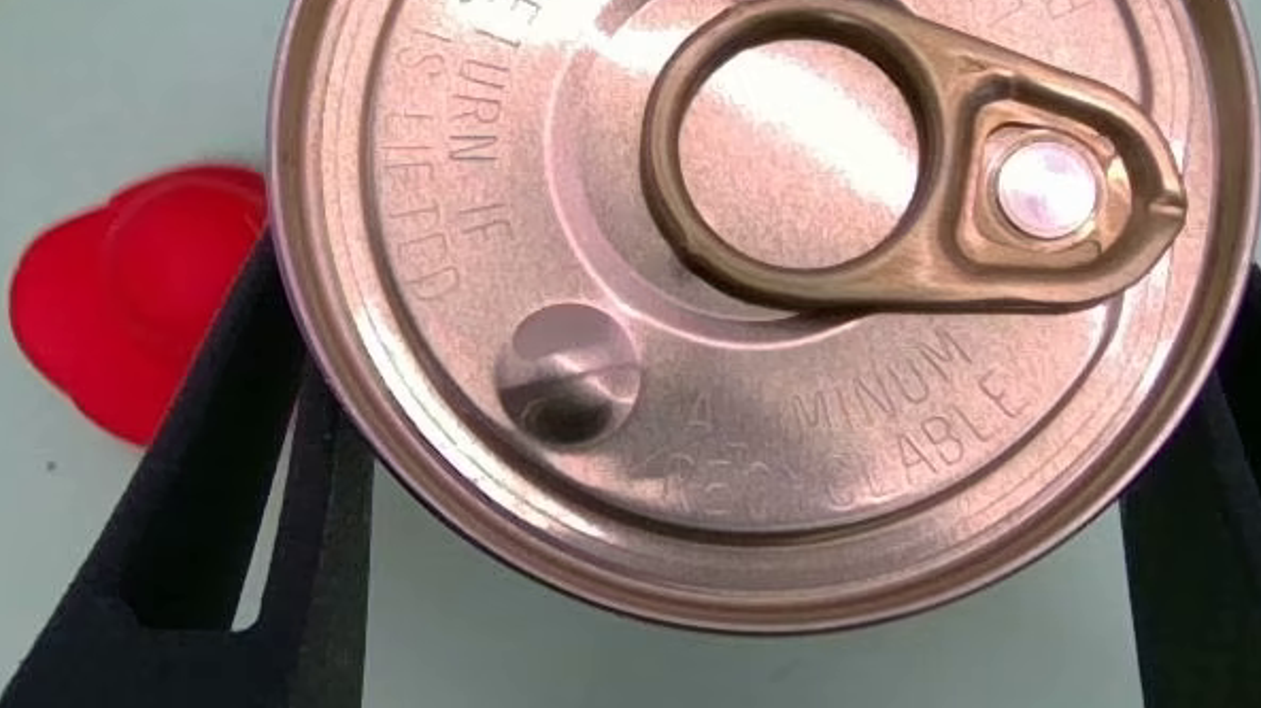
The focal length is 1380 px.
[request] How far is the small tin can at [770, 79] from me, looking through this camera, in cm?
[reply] Close to 9.6 cm.
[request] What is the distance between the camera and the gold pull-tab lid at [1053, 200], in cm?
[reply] That's 9.3 cm.
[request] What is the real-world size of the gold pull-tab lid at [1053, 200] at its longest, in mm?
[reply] That's around 36 mm.
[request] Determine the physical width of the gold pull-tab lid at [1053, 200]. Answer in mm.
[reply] 20 mm or so.
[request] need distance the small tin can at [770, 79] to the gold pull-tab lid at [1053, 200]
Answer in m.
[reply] It's about 0.021 m.
